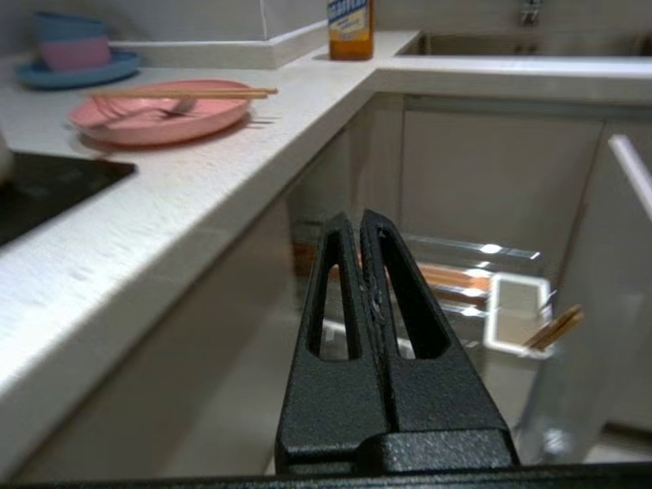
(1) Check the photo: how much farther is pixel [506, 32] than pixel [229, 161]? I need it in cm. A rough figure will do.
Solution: 69 cm
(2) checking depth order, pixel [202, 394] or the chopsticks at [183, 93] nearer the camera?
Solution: pixel [202, 394]
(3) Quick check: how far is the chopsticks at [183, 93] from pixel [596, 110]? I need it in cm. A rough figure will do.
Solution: 60 cm
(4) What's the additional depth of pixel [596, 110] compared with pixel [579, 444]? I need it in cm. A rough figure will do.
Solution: 11 cm
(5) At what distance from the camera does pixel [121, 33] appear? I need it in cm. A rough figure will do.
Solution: 81 cm
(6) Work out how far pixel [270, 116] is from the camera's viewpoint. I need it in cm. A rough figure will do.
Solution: 51 cm
